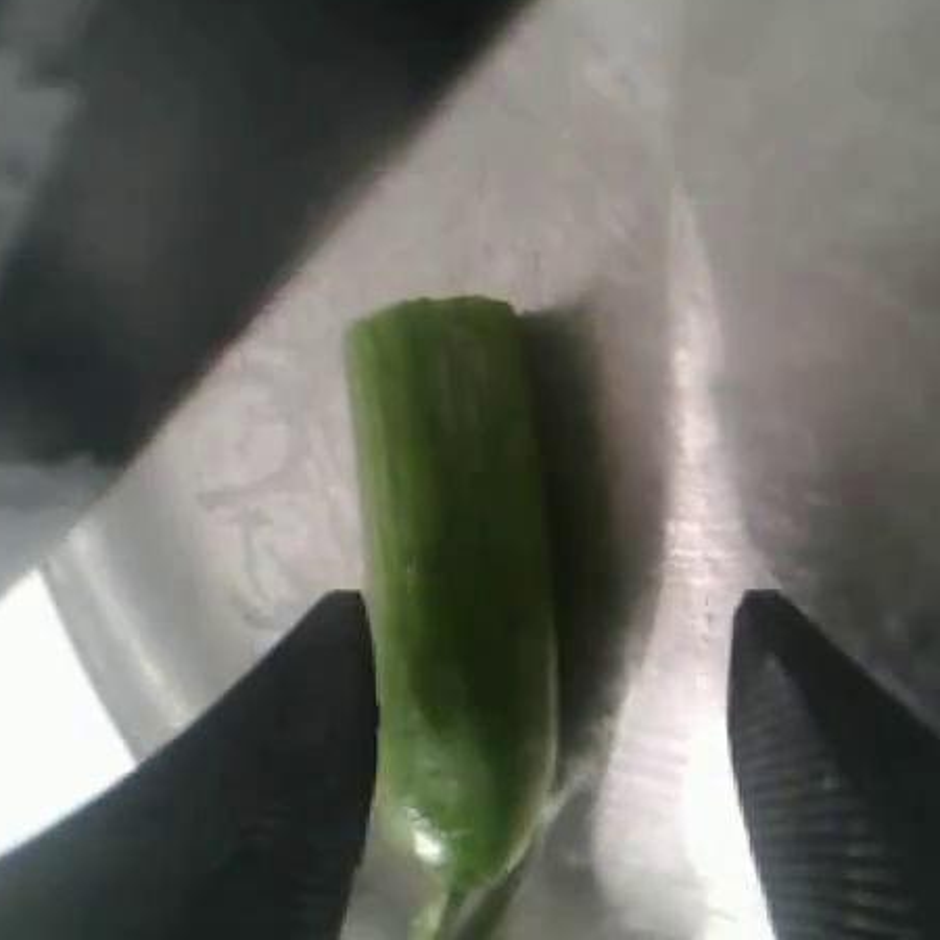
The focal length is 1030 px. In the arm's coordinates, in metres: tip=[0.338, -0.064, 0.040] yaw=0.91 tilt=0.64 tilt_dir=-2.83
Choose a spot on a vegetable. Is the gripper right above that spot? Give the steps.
Vegetable: pixel (454, 629)
Going straight down, the gripper lands at: (652, 618)
Gap right in the image ≈ -0.015 m
Gap up in the image ≈ 0.003 m
Image right, in the arm's axes = (cos(yaw), sin(yaw)) = (cos(0.91), sin(0.91)) = (0.614, 0.790)
Image up, in the arm's axes = (-sin(yaw), cos(yaw)) = (-0.790, 0.614)
Move = gap right * image right + gap up * image up = -0.015 * (0.614, 0.790) + 0.003 * (-0.790, 0.614) = (-0.012, -0.010) m
New position = tip + move = (0.338, -0.064) + (-0.012, -0.010) = (0.326, -0.074) m
Distance to move = sqrt((-0.012)^2 + (-0.010)^2) = 0.016 m
Lined up (within 0.02 m)? 0.016 < 0.02, so yes
